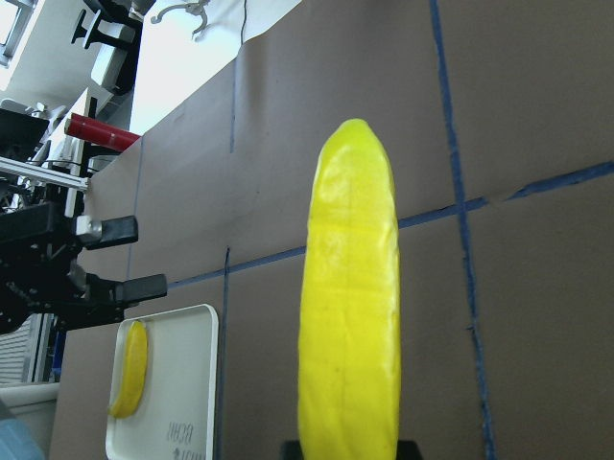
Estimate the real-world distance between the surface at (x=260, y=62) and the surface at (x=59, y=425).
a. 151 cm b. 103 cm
b
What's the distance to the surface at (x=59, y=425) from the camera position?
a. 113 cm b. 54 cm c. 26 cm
a
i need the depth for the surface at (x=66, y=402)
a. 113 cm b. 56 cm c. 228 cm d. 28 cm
a
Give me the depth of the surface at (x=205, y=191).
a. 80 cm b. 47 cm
a
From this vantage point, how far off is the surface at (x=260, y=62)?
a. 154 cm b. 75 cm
b
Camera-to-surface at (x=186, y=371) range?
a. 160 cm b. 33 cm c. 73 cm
c
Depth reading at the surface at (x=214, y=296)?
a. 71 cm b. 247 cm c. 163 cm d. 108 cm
a
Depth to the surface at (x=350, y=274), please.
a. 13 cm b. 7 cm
a
